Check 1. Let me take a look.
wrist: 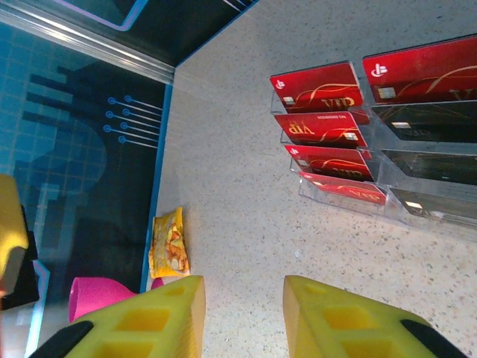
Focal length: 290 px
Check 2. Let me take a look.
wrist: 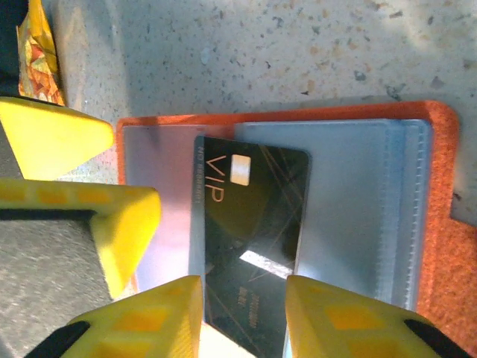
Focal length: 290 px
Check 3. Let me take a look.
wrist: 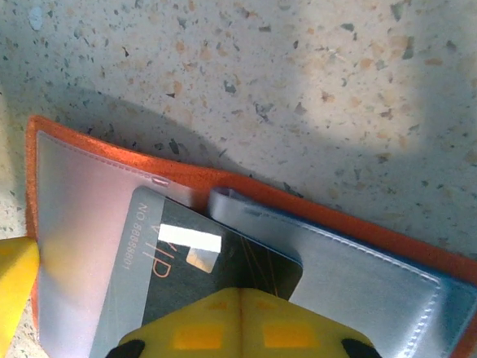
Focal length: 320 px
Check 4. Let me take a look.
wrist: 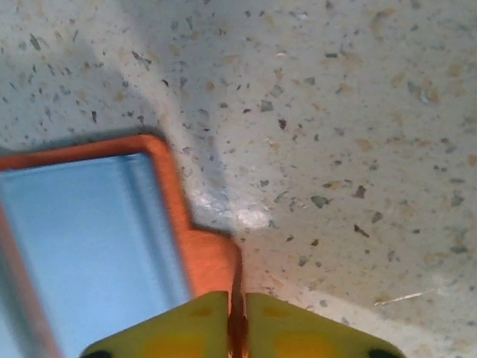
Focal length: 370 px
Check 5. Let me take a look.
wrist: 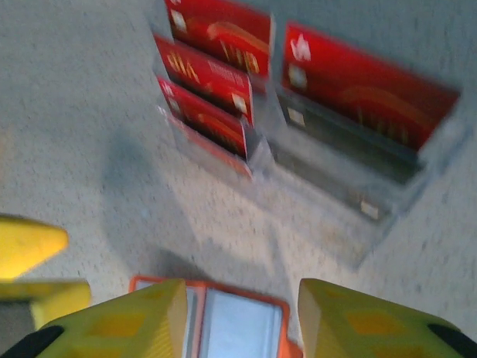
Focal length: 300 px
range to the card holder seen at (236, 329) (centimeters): 25.7
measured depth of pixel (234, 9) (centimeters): 16.6
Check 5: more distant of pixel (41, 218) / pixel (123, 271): pixel (41, 218)
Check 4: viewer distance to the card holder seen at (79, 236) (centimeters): 12.3
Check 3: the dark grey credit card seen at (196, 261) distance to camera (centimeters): 9.5
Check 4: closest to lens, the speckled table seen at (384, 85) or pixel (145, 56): speckled table seen at (384, 85)
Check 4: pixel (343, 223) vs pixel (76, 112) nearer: pixel (343, 223)
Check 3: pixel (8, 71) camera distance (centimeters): 12.7
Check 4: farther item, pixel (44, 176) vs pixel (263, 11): pixel (44, 176)
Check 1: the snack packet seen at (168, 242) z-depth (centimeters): 57.2
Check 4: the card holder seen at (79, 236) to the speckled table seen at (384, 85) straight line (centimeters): 10.2
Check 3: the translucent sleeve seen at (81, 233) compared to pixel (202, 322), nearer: pixel (202, 322)
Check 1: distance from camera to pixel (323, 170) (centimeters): 29.2
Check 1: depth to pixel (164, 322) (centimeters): 6.8
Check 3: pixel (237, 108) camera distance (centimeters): 9.1
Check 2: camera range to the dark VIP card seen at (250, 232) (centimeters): 11.2
